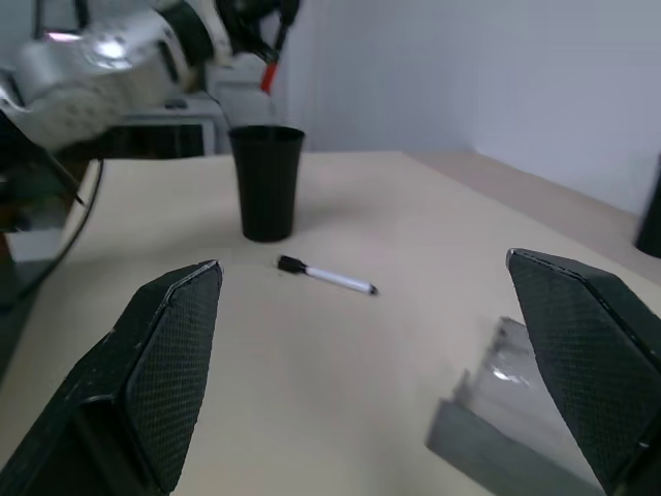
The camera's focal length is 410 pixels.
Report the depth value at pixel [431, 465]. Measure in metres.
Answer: 0.232
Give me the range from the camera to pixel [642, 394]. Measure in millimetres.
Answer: 60
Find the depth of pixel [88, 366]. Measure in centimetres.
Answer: 5.9
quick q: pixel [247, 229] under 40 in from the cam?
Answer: yes
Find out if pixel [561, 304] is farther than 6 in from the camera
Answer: no
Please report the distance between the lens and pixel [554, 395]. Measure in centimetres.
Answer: 8.1
